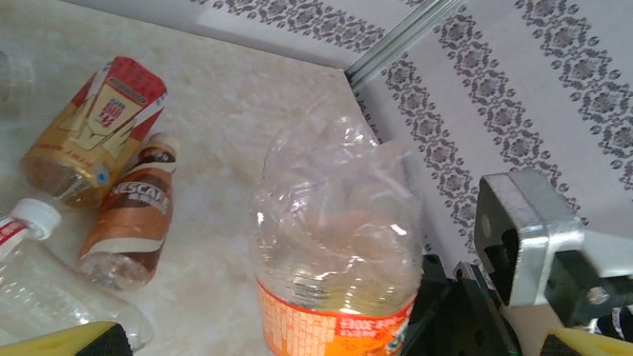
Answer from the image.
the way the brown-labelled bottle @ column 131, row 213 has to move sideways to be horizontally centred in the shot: right.
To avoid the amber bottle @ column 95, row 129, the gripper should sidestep right.
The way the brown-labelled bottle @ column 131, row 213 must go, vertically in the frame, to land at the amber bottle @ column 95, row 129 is up.
